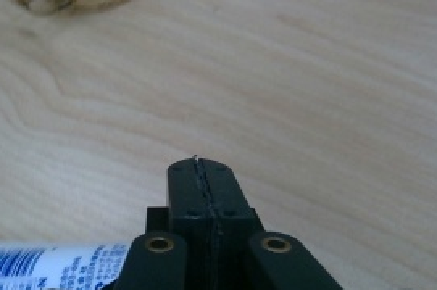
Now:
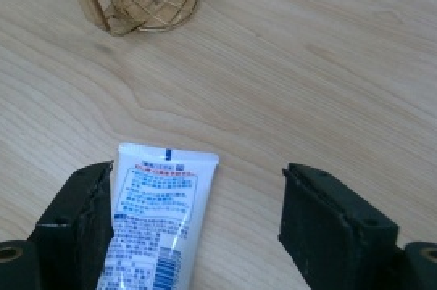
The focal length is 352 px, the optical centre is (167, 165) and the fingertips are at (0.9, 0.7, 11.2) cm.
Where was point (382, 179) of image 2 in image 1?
[389, 173]
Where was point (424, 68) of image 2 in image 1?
[434, 32]
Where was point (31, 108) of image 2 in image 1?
out of view
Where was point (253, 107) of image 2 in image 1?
[207, 88]
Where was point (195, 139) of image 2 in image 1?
[128, 130]
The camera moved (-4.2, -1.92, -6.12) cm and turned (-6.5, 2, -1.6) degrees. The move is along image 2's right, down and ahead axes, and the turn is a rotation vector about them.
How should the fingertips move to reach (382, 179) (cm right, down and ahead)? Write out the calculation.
Match in image 1: (389, 173)
Lens distortion: small
Without the rotation = (389, 173) rotated by (6.5, -2, 1.6) degrees = (373, 139)
Disparity in y = 139 − 179 = -40 px
Pixels from centre = 139 − 165 = -26 px
Depth = (focal length × move down − pixels from centre × move ahead) ÷ disparity = (352 × (-1.92) − (-26) × (-6.12)) ÷ (-40) = (-675.84 − 159.12) ÷ (-40) = -834.96 ÷ (-40) = 20.9 cm
Right of the camera = (x − centre x) × depth ÷ focal length = (382 − 167) × 20.9 ÷ 352 = 12.8 cm
Down from the camera = (y − centre y) × depth ÷ focal length = (179 − 165) × 20.9 ÷ 352 = 0.8 cm
Offset = (right, down, depth) − fingertips = (12.8, 0.8, 20.9) − (0.9, 0.7, 11.2) = (11.9, 0.1, 9.7) cm
Would the fingertips close on that exact spot? no
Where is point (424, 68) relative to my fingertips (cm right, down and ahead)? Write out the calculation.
Match in image 1: (434, 32)
Lens distortion: small
Without the rotation = (434, 32) rotated by (6.5, -2, 1.6) degrees = (432, -4)
Disparity in y = -4 − 68 = -72 px
Pixels from centre = -4 − 165 = -169 px
Depth = (focal length × move down − pixels from centre × move ahead) ÷ disparity = (352 × (-1.92) − (-169) × (-6.12)) ÷ (-72) = (-675.84 − 1034.28) ÷ (-72) = -1710.12 ÷ (-72) = 23.8 cm
Right of the camera ≈ 17.6 cm
Down from the camera ≈ -6.7 cm
Offset = (right, down, depth) − fingertips = (17.6, -6.7, 23.8) − (0.9, 0.7, 11.2) = (16.7, -7.4, 12.6) cm
Would the fingertips close on that exact spot? no
